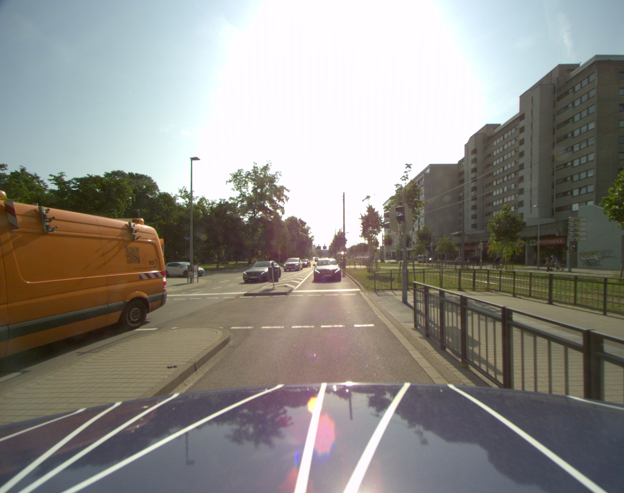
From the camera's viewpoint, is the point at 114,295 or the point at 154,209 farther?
the point at 154,209

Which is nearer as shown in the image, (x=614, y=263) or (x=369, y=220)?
(x=369, y=220)

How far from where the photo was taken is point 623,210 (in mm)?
12112

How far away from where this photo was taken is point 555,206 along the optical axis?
157 feet

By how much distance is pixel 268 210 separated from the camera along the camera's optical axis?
48.6m

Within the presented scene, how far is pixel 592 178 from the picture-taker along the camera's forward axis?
4119cm

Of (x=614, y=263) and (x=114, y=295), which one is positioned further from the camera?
(x=614, y=263)

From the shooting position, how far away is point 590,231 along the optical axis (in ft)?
98.6

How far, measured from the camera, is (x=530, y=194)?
2022 inches

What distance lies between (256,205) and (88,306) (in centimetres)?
4693

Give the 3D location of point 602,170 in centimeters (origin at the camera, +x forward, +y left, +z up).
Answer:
(4063, -5012, 1306)

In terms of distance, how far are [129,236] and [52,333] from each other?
244 centimetres

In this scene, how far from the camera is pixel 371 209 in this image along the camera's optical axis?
22.1m

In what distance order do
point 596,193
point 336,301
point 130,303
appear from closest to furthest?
point 130,303
point 336,301
point 596,193

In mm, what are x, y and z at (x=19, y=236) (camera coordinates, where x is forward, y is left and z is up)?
(3902, 4324, 126)

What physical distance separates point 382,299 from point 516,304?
4.33 meters

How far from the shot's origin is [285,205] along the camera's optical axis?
5440cm

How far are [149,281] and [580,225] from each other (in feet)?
155

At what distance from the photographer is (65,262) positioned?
14.9 ft

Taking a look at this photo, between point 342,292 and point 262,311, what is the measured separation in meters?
4.80

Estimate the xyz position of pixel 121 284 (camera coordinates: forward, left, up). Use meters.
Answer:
(5.60, 4.18, -0.85)

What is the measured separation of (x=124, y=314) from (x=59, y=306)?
4.61 feet

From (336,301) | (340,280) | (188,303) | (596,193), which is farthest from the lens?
(596,193)
